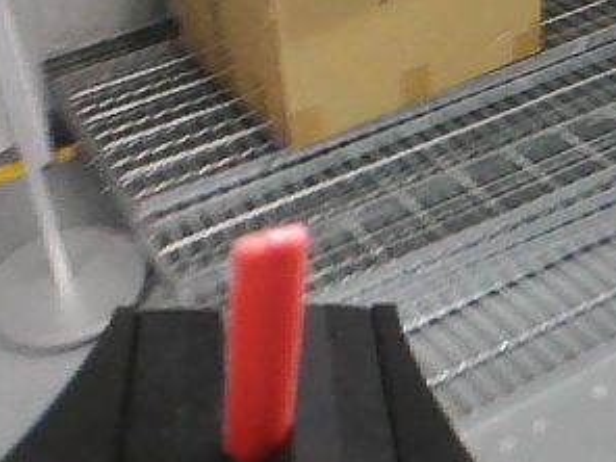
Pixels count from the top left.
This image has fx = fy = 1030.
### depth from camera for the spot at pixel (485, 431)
141.0 centimeters.

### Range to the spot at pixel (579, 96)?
173.3 centimeters.

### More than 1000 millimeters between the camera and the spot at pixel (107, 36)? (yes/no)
Yes.

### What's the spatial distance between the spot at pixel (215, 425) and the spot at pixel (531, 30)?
167.8 centimeters.

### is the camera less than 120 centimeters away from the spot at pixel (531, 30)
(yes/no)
No.

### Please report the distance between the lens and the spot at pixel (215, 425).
9.7 centimeters.

